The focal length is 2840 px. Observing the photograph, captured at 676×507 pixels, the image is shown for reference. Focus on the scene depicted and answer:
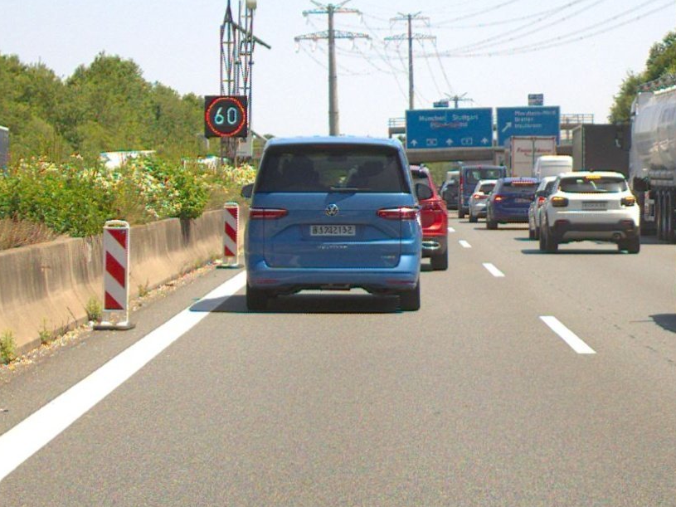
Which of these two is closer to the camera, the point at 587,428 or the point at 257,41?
the point at 587,428

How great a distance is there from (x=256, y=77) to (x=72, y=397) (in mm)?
56786

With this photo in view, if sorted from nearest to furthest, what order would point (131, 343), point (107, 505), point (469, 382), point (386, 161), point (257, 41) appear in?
point (107, 505), point (469, 382), point (131, 343), point (386, 161), point (257, 41)

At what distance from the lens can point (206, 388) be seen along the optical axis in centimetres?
1962

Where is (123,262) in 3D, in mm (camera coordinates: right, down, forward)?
(-1999, 85, 26476)

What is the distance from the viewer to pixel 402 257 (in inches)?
1173

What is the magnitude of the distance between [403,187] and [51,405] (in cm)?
1205

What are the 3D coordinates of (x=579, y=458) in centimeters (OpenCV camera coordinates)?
(126, 106, 1489)

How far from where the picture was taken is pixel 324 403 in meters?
18.4

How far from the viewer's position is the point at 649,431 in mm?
16470

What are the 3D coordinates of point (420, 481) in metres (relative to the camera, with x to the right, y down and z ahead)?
(0.41, 1.10, 13.86)

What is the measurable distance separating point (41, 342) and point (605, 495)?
9.71m

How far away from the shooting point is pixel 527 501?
42.6 ft

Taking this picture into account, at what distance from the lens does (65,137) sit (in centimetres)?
3475

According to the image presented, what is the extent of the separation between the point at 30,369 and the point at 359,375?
2.51m

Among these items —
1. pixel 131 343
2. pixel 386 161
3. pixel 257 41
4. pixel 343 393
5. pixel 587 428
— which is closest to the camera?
pixel 587 428

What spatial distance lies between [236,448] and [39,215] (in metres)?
13.9

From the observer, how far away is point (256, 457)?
14.9m

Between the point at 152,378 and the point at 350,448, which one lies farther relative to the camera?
the point at 152,378

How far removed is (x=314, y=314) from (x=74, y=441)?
43.2ft

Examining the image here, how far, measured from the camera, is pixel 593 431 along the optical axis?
1644cm

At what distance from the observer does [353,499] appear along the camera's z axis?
42.7 feet

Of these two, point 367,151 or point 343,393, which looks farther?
point 367,151
